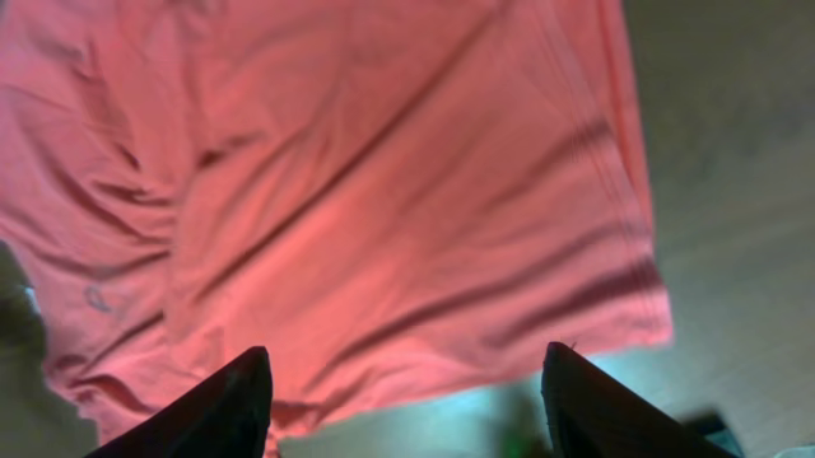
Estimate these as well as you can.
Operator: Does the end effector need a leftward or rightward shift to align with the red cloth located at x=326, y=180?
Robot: left
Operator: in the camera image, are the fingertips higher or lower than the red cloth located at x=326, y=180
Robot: lower
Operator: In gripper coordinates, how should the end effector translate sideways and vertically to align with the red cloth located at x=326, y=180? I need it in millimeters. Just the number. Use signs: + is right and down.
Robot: [-72, 46]
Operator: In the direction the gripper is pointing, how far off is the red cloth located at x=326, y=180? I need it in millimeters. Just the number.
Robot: 289
